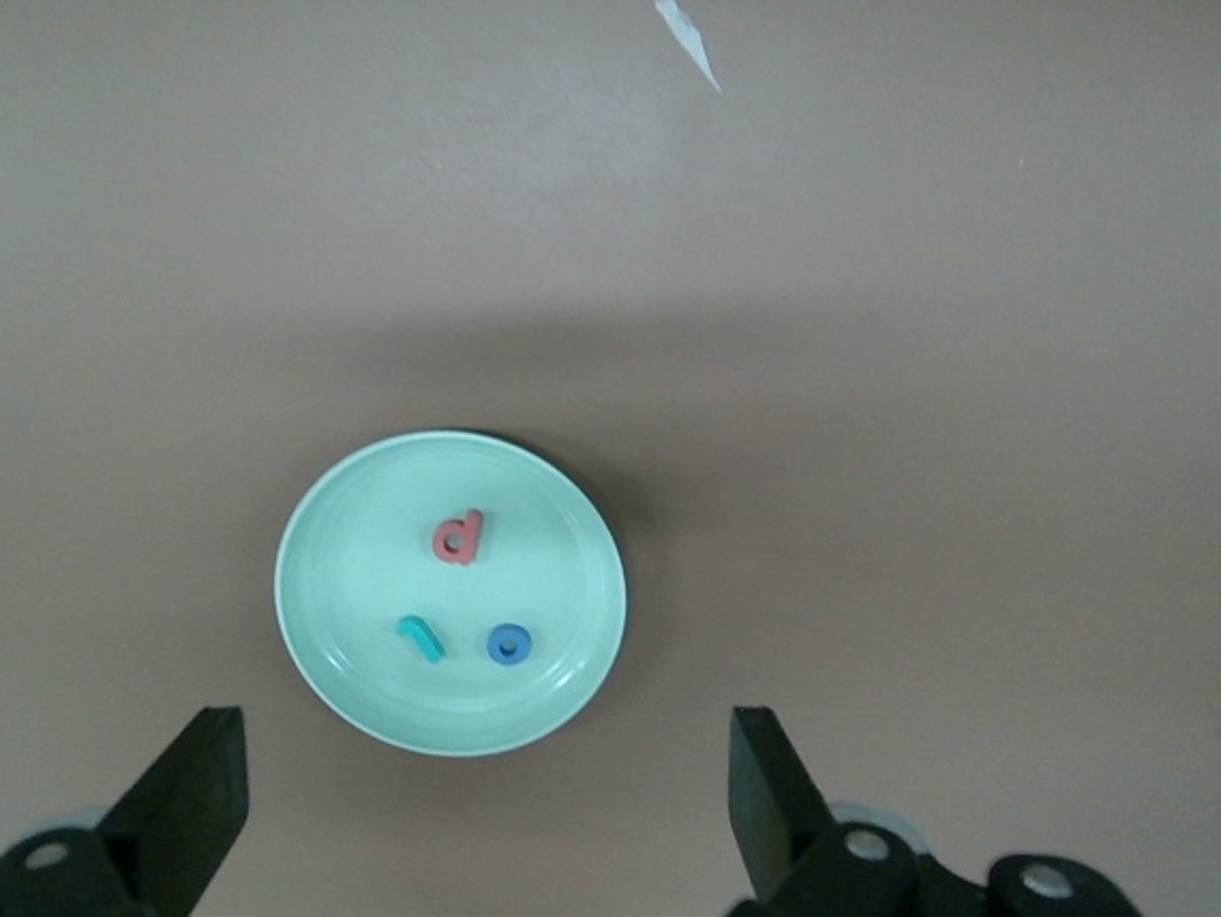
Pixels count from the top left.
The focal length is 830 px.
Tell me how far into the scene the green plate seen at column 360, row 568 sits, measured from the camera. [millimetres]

488

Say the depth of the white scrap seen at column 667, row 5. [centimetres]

41.9

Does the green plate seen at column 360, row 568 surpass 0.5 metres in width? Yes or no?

no

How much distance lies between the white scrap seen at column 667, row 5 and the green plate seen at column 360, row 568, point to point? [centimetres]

35.0

